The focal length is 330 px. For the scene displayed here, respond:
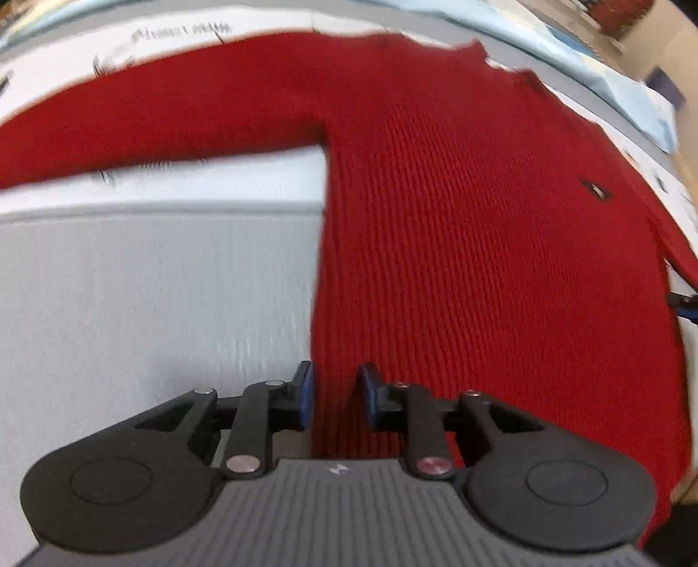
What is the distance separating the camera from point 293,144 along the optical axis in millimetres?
183

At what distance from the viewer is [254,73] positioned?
0.199 m

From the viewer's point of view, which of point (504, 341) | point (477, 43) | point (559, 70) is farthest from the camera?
point (559, 70)

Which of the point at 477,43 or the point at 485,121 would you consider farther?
the point at 477,43

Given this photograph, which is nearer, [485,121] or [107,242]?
[107,242]

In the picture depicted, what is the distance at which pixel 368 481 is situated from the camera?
0.056 m

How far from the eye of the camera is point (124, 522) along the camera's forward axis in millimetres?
35

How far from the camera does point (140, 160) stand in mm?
154

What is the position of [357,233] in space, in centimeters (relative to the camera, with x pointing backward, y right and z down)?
(-17.1, 0.8, -3.0)

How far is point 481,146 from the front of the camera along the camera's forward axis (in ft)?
0.752

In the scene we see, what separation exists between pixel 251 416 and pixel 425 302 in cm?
10.9

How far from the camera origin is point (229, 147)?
171 mm

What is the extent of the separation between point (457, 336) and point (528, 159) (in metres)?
0.197

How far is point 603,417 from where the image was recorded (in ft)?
0.506

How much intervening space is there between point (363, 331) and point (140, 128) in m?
0.188

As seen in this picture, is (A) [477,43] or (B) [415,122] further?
(A) [477,43]

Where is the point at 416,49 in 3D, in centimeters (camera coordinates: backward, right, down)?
(-26.7, 7.7, -25.4)

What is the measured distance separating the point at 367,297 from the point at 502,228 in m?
0.107

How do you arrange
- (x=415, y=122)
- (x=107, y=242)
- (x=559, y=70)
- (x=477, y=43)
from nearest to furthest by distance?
(x=107, y=242) < (x=415, y=122) < (x=477, y=43) < (x=559, y=70)

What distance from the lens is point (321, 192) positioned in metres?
0.175

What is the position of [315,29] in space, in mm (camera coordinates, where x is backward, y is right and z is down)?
(-243, -27, -256)

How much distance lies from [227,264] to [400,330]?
0.088 meters

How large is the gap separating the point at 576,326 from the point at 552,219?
0.291 ft
